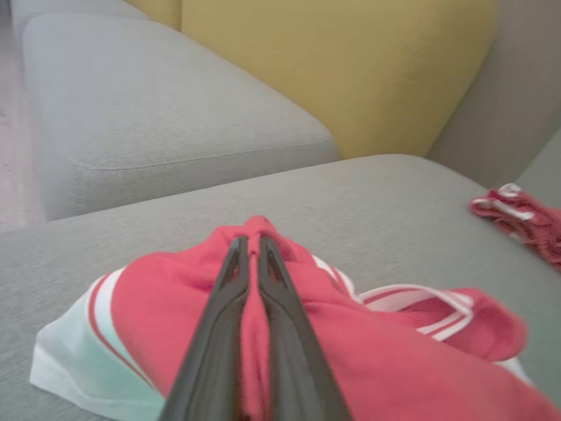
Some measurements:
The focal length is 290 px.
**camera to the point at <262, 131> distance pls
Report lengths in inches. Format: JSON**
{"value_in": 22.0}

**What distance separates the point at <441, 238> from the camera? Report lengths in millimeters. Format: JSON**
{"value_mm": 361}

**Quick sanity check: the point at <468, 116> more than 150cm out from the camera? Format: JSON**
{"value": false}

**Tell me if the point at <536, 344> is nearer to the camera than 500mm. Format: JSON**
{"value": true}

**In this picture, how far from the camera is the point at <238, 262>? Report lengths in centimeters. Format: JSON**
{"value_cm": 9.1}

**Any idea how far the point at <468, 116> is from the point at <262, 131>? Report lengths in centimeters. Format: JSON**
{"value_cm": 57.2}

